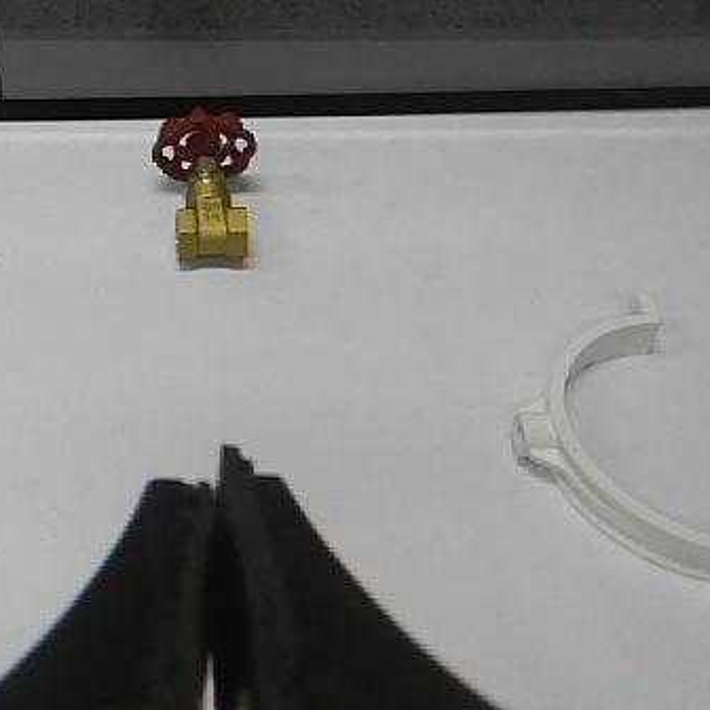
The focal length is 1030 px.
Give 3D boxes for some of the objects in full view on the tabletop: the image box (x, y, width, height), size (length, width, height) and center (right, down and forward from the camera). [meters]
brass valve: [175, 156, 74, 104], [0.049, 0.033, 0.026], [-0.068, -0.068, 0.494] m

